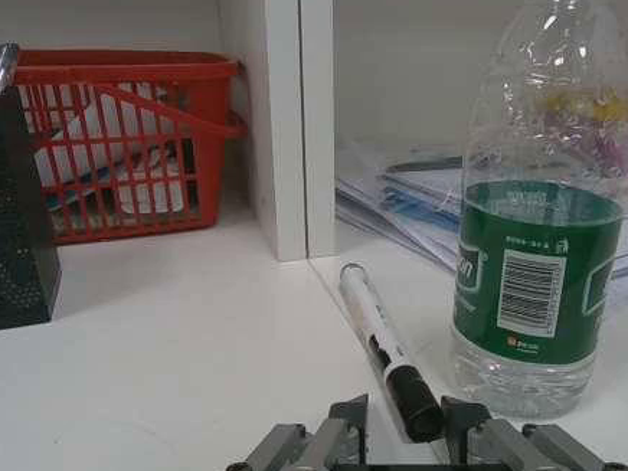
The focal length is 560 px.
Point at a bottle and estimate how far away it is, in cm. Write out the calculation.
Pixel: (550, 151)
Edges: (466, 159), (626, 186)
Size in pixels = √((626 − 466)² + (186 − 159)²) = 162 px
True size ≈ 5.3 cm
Depth = focal length × true size ÷ size in pixels = 560 × 5.3 ÷ 162 = 18.3 cm
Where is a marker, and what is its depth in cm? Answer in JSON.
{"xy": [429, 412], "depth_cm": 19.8}
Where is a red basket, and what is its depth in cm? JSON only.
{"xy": [128, 127], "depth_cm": 35.3}
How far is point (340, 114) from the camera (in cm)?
56.6
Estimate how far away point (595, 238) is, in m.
0.18
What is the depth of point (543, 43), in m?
0.17
